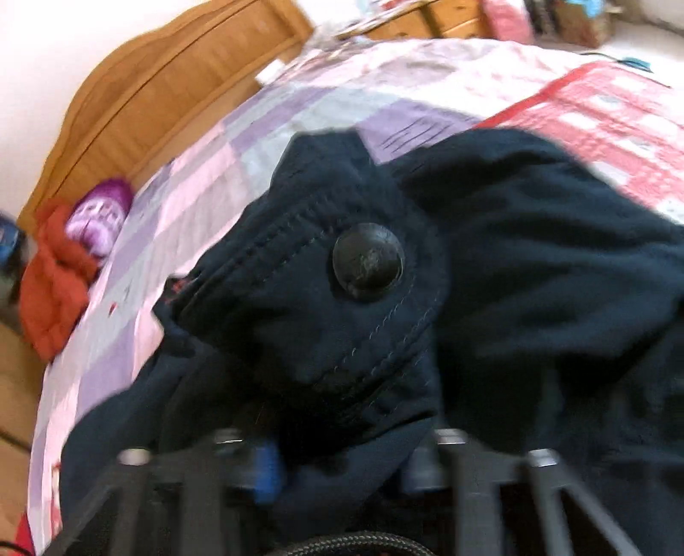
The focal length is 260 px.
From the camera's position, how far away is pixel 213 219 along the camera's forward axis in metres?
0.424

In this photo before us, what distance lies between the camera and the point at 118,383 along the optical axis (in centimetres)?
33.1

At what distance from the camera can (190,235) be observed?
1.454ft

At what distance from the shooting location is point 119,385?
32.7cm

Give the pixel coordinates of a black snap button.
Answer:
(367, 261)
